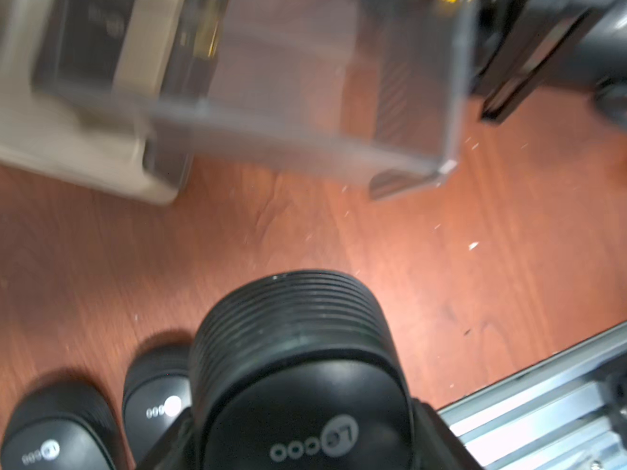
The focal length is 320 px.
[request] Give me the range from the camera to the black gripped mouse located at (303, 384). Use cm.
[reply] about 7.3 centimeters
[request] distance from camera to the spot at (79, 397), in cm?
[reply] about 20.2 centimeters
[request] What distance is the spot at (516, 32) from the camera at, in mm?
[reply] about 133 millimeters
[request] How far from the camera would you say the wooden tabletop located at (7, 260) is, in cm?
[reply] about 21.3 centimeters
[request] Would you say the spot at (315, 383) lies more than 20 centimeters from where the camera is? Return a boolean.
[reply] false
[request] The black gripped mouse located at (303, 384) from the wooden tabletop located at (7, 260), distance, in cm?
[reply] about 25.0 centimeters
